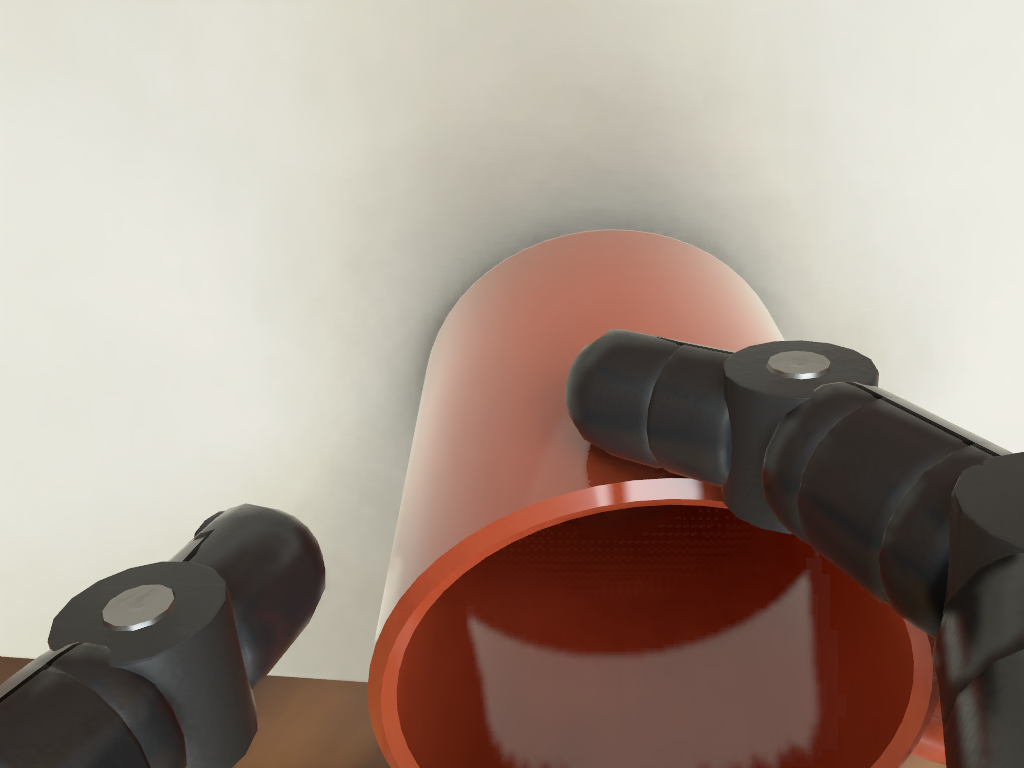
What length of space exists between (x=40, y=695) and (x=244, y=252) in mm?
120

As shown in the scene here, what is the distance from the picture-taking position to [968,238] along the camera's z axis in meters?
0.202

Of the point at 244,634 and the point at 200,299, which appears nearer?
the point at 244,634

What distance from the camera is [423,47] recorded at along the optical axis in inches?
7.28

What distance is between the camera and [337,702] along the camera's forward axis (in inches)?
10.37

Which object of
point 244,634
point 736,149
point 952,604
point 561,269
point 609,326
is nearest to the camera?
point 952,604

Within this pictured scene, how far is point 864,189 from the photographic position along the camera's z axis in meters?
0.198

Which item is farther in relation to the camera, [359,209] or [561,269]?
[359,209]

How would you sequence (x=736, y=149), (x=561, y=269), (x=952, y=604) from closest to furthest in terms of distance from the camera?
(x=952, y=604) < (x=561, y=269) < (x=736, y=149)

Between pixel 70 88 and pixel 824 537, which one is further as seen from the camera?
pixel 70 88

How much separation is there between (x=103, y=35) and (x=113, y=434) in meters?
0.085

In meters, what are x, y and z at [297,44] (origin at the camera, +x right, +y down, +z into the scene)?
(-0.041, -0.065, 0.184)

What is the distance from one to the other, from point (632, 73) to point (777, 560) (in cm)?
9.8

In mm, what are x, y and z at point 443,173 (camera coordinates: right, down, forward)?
(-14, -42, 195)

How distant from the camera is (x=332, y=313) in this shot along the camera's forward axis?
0.676 feet

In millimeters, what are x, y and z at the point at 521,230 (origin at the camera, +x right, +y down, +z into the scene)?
(2, -32, 200)

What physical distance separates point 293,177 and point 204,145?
1.8 centimetres

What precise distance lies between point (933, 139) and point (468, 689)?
14.0 centimetres

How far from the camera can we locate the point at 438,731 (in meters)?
0.153

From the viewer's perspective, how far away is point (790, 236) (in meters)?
0.201

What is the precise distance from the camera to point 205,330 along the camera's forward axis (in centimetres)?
20.7

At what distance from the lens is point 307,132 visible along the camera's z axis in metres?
0.191

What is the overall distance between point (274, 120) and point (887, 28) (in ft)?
0.393
